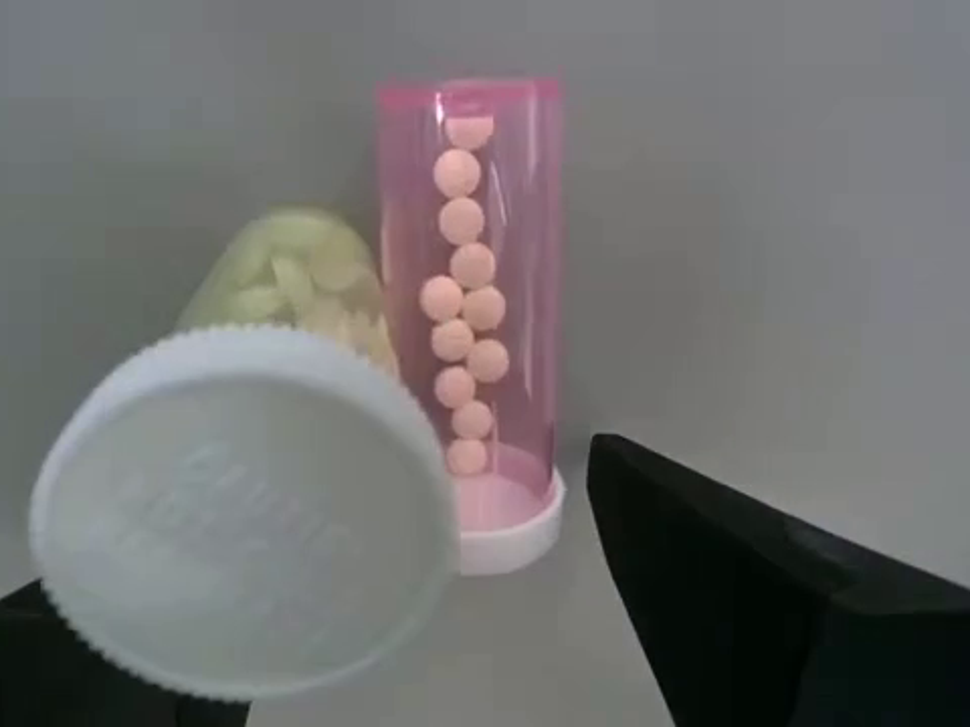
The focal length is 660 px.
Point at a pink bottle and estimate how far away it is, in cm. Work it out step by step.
Location: (469, 132)
Edges: (469, 79), (472, 572)
Apparent span = √((472 - 469)² + (572 - 79)²) = 493 px
Real span ≈ 6.9 cm
Distance from the camera = focal length × real span / apparent span = 660 × 6.9 / 493 = 9.2 cm
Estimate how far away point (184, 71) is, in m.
0.087
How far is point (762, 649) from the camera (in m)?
0.067
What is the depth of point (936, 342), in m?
0.110
